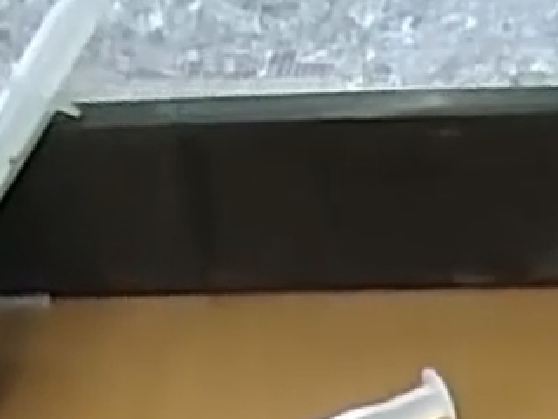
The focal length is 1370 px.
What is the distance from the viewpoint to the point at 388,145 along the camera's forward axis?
456 mm

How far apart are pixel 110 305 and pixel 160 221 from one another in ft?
0.151

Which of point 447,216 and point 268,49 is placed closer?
point 447,216

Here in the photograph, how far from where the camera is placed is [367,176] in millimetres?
469

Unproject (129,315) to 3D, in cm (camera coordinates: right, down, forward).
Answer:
(-5.6, 4.0, 51.9)

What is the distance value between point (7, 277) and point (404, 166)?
0.162 meters

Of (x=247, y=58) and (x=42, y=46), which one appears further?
(x=247, y=58)

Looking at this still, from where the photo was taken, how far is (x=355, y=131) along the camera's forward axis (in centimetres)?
45.3

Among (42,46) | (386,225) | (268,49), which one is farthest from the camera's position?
(268,49)

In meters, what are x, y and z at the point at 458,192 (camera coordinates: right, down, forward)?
(0.062, -0.006, 0.472)

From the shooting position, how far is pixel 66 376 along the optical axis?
1.643ft

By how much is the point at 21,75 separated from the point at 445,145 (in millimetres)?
140

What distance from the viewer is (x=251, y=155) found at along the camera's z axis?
1.527ft

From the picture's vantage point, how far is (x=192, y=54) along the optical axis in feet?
2.088

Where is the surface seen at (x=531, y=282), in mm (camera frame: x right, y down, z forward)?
(92, 26, 500)

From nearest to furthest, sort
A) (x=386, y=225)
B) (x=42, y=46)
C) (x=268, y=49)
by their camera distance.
(x=42, y=46) < (x=386, y=225) < (x=268, y=49)

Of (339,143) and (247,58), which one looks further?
(247,58)

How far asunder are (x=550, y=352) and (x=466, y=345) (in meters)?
0.029

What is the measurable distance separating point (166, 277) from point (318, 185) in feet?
0.260

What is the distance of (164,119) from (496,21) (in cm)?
17.9

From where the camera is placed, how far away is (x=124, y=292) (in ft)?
1.721

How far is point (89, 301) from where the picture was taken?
20.63 inches

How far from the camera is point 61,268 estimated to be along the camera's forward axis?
0.520 m
